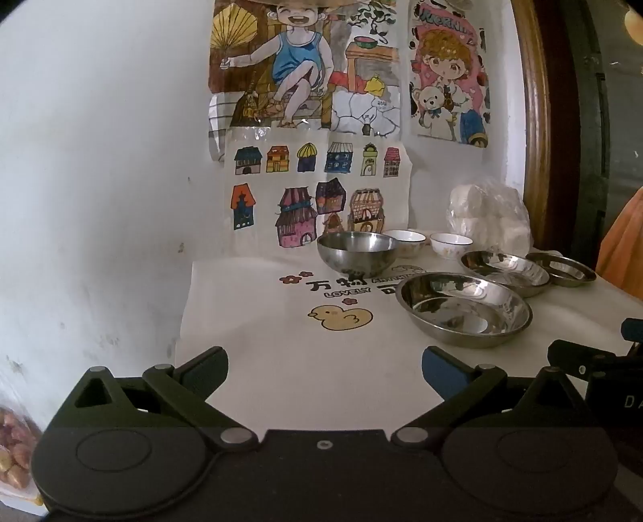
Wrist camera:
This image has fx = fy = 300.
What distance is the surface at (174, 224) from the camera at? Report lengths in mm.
Around 474 mm.
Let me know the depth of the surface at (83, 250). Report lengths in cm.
That's 42.1 cm.
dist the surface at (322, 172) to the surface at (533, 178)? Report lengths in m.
0.540 m
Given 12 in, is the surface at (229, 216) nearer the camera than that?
No
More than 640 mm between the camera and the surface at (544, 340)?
No
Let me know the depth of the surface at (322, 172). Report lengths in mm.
I'd estimate 530 mm.
